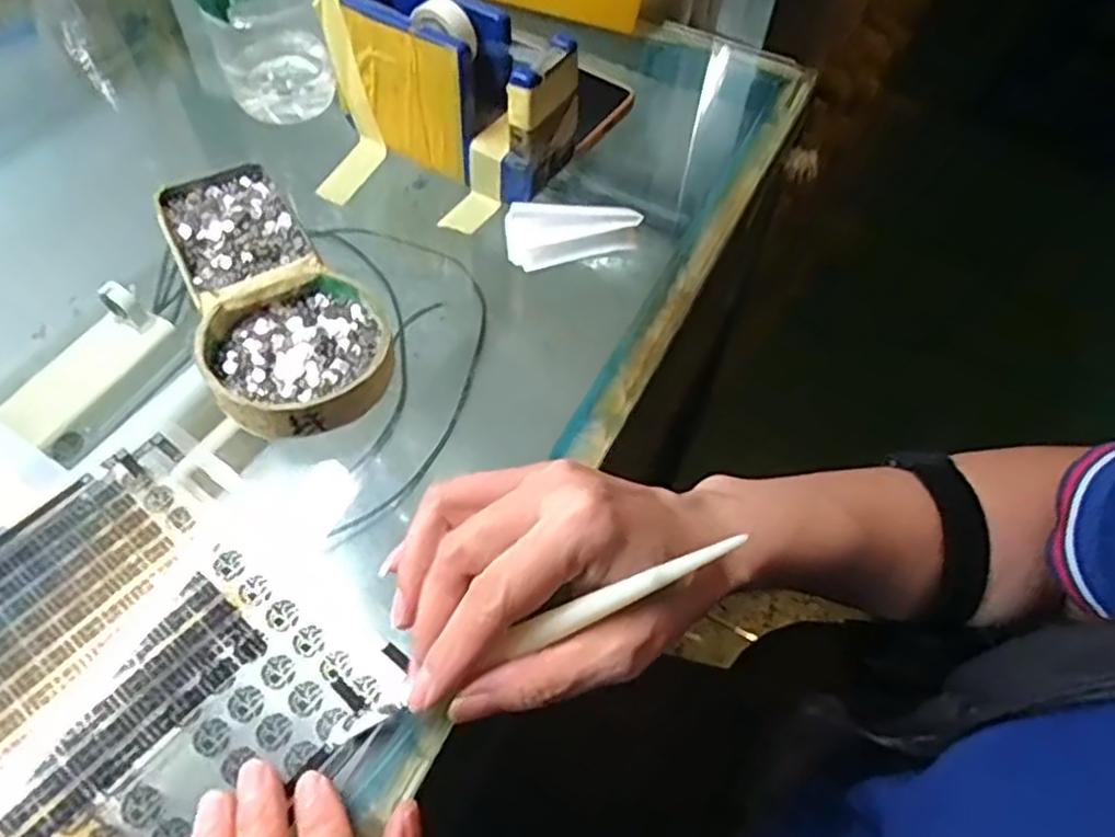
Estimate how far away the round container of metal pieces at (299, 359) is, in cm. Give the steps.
Edges: (209, 389), (388, 325)
Actual size ≈ 8.6 cm
Apparent size = √((388 - 209)² + (389 - 325)²) = 190 px
Focal length ≈ 750 px
Depth = focal length × actual size / apparent size = 750 × 8.6 / 190 = 33.9 cm
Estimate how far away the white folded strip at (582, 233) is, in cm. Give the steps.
Edges: (504, 219), (643, 219)
Actual size ≈ 7.2 cm
Apparent size = 643 - 504 = 139 px
Depth = focal length × actual size / apparent size = 750 × 7.2 / 139 = 38.8 cm
